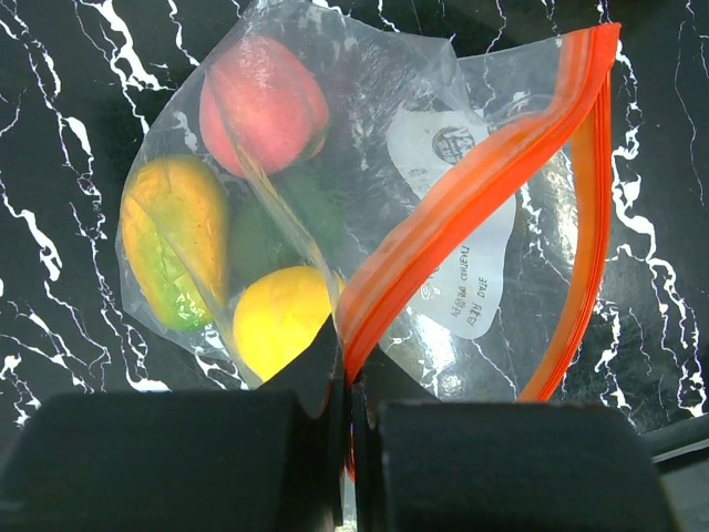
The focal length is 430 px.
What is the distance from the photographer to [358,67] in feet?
0.971

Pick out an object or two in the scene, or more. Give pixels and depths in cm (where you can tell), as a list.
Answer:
- clear zip-top bag [465,212]
- red fruit [264,102]: 28.6 cm
- yellow lemon [277,321]: 23.7 cm
- orange-green mango [172,238]: 26.7 cm
- green fruit [283,222]: 29.5 cm

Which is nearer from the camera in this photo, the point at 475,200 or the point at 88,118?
the point at 475,200

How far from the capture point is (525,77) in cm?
30.3

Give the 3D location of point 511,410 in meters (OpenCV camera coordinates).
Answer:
(0.012, 0.011, 0.034)

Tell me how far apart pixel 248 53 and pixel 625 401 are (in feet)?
1.281

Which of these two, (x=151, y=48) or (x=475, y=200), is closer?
(x=475, y=200)

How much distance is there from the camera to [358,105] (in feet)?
0.985

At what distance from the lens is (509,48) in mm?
298

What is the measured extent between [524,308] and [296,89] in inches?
9.10

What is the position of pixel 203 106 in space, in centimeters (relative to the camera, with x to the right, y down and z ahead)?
(-10.2, -10.9, 28.7)

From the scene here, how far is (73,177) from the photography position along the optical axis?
0.298m

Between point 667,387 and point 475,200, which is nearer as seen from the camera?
point 475,200

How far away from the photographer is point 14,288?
30.8 cm

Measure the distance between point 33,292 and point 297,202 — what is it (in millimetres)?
203

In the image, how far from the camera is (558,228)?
321 mm

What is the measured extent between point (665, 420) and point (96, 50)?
512 millimetres

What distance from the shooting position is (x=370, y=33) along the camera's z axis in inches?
11.49
